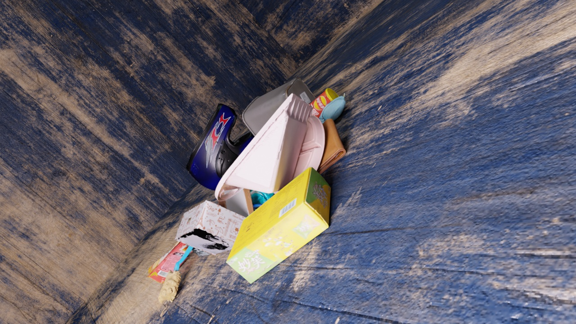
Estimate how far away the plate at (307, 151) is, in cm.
104.9
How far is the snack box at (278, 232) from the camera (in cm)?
81.9
